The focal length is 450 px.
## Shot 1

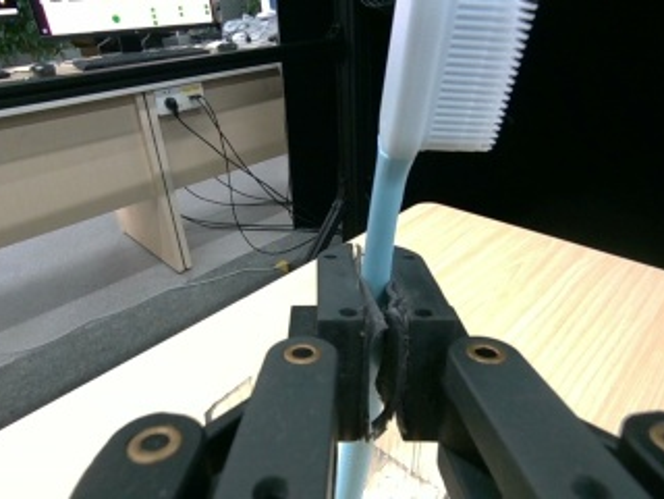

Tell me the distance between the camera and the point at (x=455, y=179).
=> 1.19m
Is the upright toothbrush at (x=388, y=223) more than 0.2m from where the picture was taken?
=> no
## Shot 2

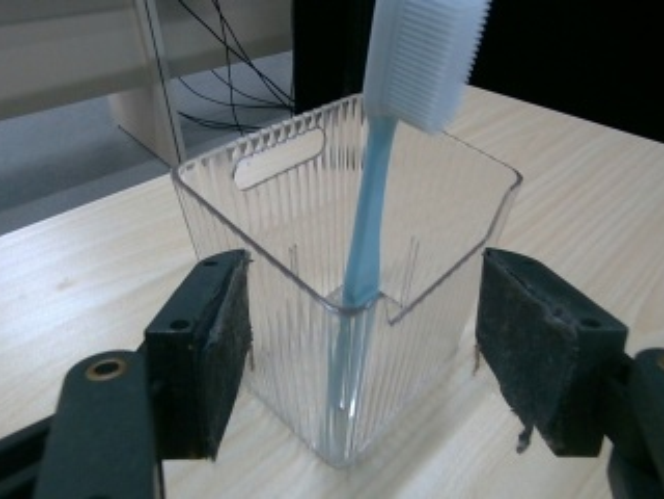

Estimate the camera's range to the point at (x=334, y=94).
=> 1.43m
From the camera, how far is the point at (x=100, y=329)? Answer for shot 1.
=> 1.38m
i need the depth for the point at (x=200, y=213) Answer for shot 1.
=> 1.96m
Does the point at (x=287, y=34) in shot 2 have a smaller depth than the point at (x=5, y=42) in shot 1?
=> yes
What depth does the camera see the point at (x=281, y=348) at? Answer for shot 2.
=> 0.16m
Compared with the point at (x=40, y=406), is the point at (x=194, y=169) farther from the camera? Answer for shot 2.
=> no
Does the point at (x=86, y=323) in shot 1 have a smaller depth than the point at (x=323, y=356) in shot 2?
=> no
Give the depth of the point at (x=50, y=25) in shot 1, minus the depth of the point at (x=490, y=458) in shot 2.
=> 1.13m
